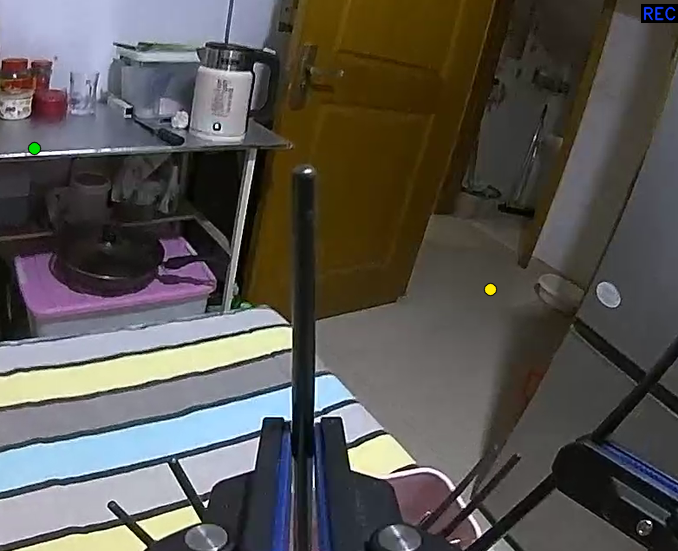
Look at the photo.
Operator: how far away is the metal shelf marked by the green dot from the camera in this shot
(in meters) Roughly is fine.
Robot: 1.0
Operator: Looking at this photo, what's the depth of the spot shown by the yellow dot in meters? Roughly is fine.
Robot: 2.7
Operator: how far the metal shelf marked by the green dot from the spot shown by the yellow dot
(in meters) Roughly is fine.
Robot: 2.2
